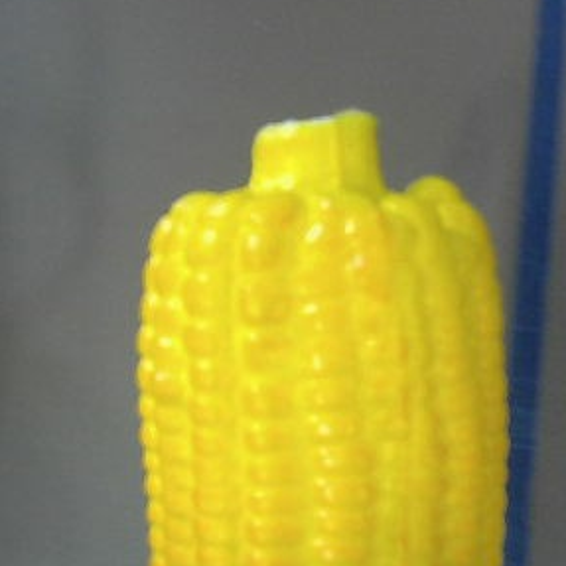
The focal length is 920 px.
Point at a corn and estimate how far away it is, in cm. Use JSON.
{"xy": [322, 365], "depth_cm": 10.3}
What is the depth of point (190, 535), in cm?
11.2
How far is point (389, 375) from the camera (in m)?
0.103
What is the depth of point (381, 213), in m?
0.103
